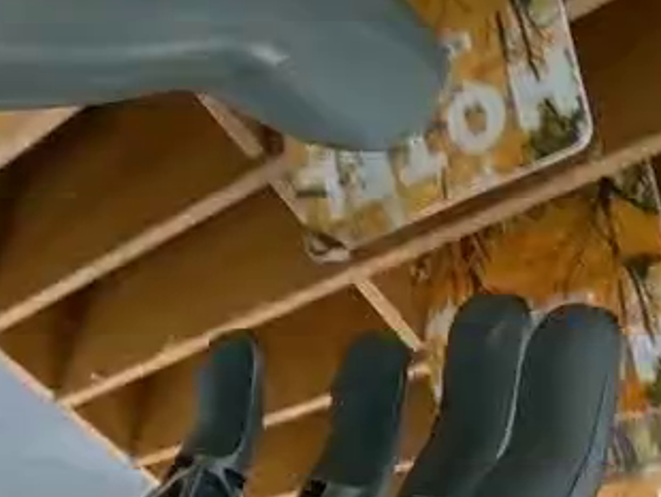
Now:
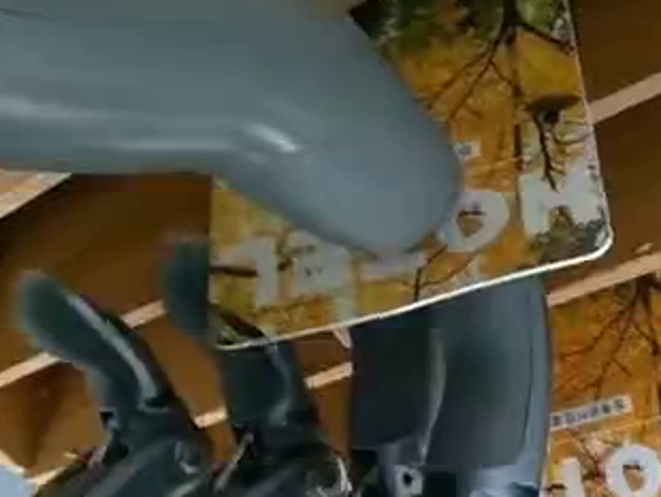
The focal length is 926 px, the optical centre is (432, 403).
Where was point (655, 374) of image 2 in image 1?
[615, 272]
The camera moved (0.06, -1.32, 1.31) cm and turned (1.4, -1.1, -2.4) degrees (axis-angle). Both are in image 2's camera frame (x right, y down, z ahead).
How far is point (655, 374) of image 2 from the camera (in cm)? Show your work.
Same point in image 1: (615, 272)
Lens distortion: small
Corrected for the turn = (615, 272) rotated by (-1.4, 1.1, 2.4) degrees = (638, 303)
Parallax in y = 303 - 374 = -71 px
Pixels from centre = 303 - 403 = -100 px
Depth = (focal length * move down - pixels from centre * move ahead) / parallax = (926 * (-1.32) - (-100) * 1.31) / (-71) = (-1222.32 - (-131)) / (-71) = -1091.32 / (-71) = 15.4 cm
